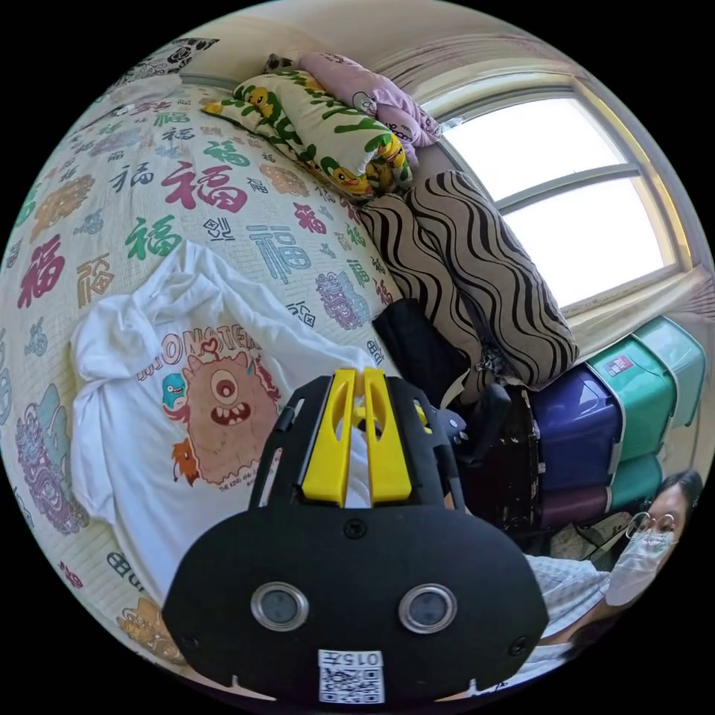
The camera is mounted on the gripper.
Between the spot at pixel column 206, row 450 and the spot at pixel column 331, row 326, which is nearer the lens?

spot at pixel column 206, row 450

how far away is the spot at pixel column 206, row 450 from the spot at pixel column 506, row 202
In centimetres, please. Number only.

164.3

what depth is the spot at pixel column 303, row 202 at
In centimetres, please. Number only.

54.0

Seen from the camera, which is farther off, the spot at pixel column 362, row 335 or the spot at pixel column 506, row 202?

spot at pixel column 506, row 202

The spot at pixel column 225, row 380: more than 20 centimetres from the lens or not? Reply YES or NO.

YES

